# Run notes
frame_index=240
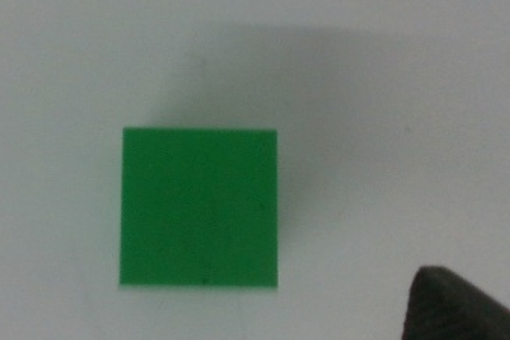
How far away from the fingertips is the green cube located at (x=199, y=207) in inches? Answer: 3.8
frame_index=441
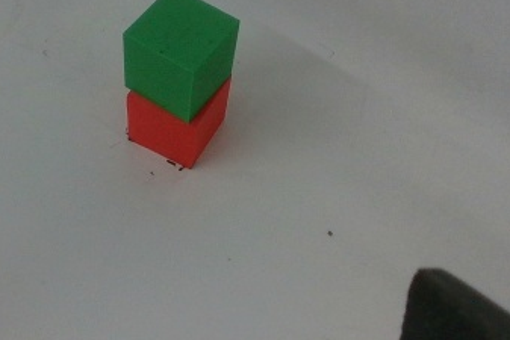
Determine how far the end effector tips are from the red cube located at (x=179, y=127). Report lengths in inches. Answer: 12.5
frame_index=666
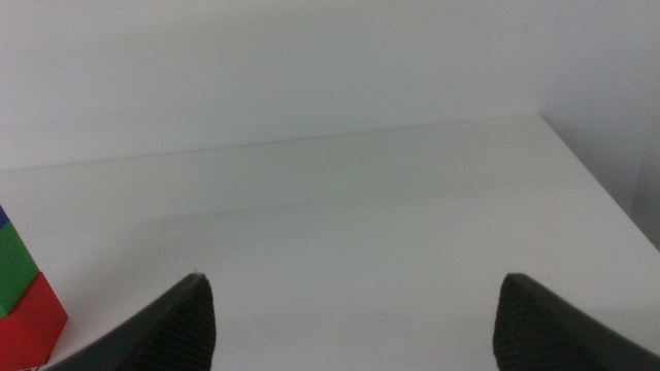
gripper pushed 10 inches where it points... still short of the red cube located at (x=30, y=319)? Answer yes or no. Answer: No
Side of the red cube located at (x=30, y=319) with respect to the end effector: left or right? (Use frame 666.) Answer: left
